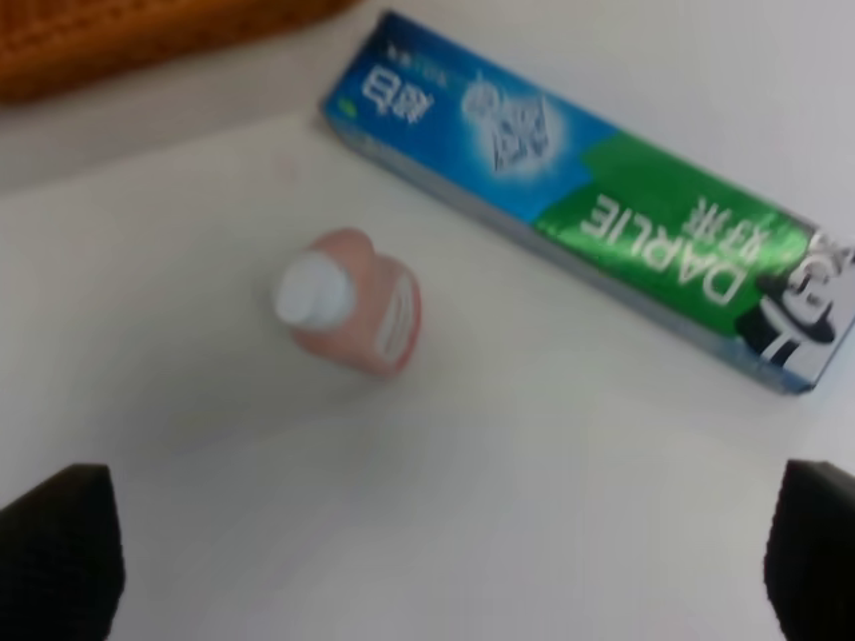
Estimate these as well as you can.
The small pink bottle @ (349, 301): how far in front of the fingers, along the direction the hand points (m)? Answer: 0.168 m.
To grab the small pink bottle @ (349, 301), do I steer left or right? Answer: Left.
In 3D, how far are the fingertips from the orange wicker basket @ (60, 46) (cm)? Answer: 30.0 cm.
